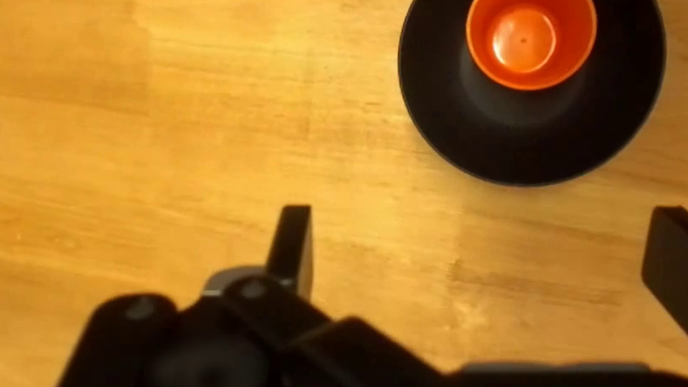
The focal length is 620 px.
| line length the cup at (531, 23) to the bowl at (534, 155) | 9.8 cm |
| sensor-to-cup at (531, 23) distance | 45.1 cm |
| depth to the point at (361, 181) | 51.8 cm |
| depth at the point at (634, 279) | 47.9 cm |
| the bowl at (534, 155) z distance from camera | 45.4 cm |
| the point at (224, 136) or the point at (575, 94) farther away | the point at (224, 136) |
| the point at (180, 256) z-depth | 57.0 cm |
